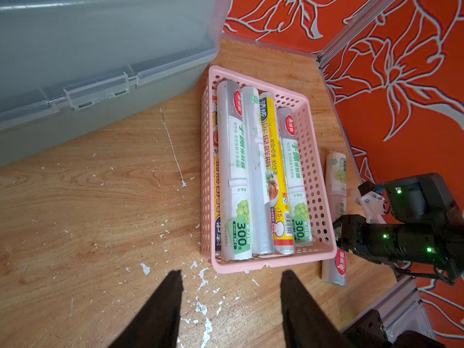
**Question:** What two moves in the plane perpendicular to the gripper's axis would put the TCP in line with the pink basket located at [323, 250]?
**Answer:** right: 18.2 cm / down: 21.2 cm

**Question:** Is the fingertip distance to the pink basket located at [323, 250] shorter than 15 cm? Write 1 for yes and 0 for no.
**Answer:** 0

